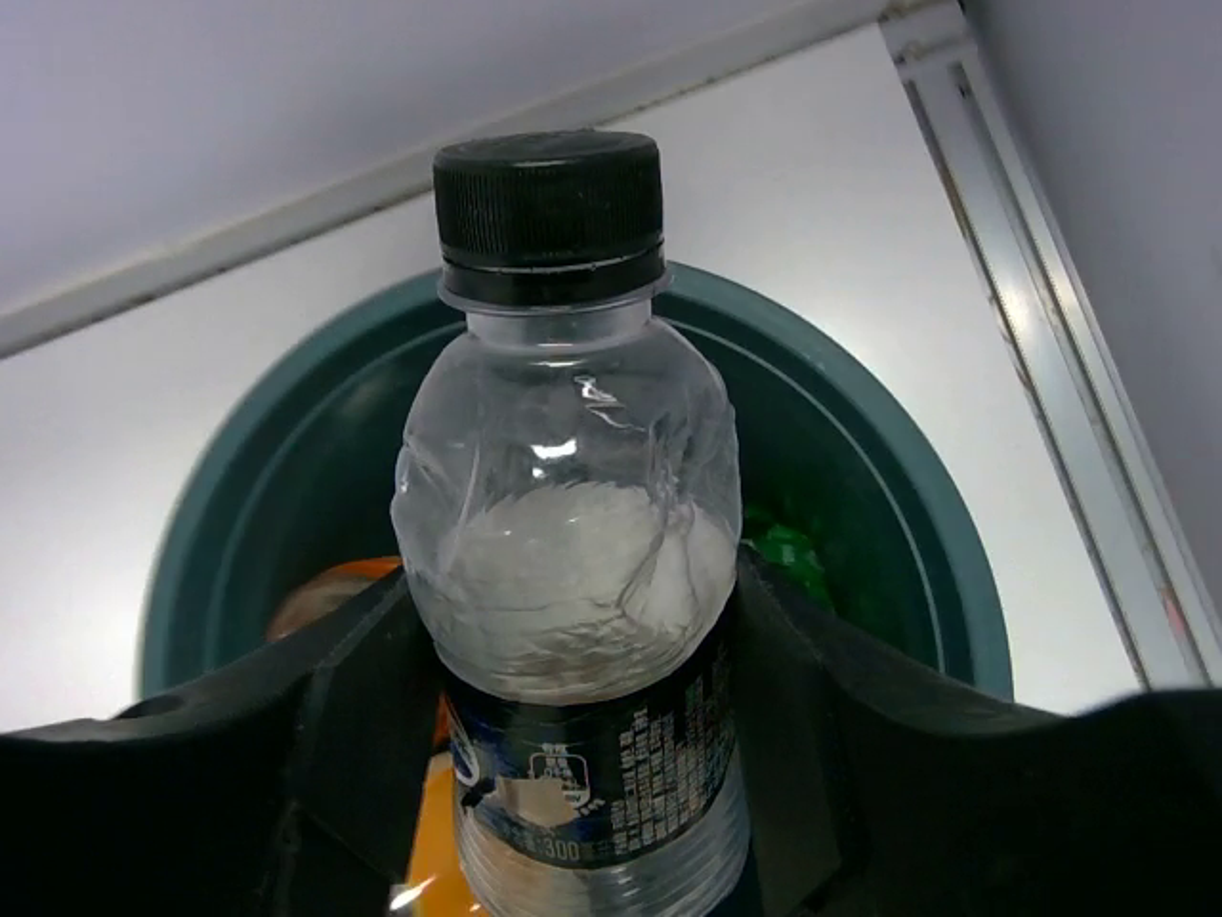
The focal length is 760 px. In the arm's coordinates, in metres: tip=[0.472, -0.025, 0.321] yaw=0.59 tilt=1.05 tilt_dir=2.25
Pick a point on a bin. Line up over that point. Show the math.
Bin: at (191, 553)
Where the gripper would land: (588, 561)
Offset right in the picture: about -0.123 m
Offset up in the picture: about 0.005 m
Picture right, in the arm's axes = (cos(yaw), sin(yaw)) = (cos(0.59), sin(0.59)) = (0.831, 0.556)
Picture up, in the arm's axes = (-sin(yaw), cos(yaw)) = (-0.556, 0.831)
Move = offset right * picture right + offset up * picture up = -0.123 * (0.831, 0.556) + 0.005 * (-0.556, 0.831) = (-0.105, -0.064) m
New position = tip + move = (0.472, -0.025) + (-0.105, -0.064) = (0.367, -0.089) m
Length of the move = sqrt((-0.105)^2 + (-0.064)^2) = 0.123 m
Lined up to begin with (within 0.02 m)? 0.123 >= 0.02, so no
